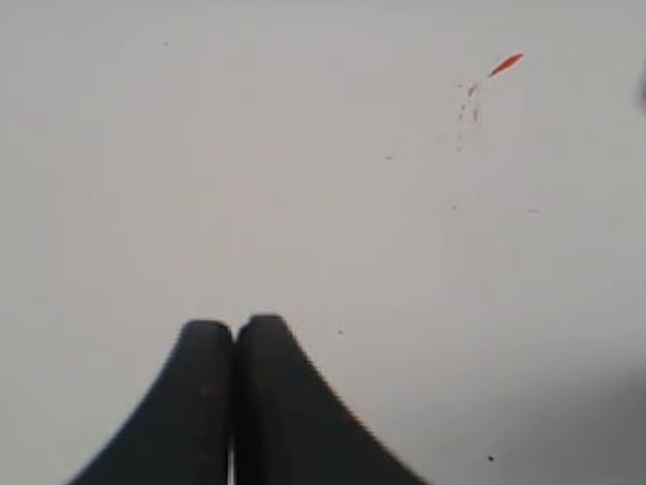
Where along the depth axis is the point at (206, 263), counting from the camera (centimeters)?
roughly 38.9 cm
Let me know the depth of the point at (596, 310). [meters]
roughly 0.365 m
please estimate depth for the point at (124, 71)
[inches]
roughly 20.6 in
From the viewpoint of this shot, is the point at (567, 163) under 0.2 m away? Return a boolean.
false
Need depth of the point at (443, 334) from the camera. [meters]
roughly 0.356 m
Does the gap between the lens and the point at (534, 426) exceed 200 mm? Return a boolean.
true
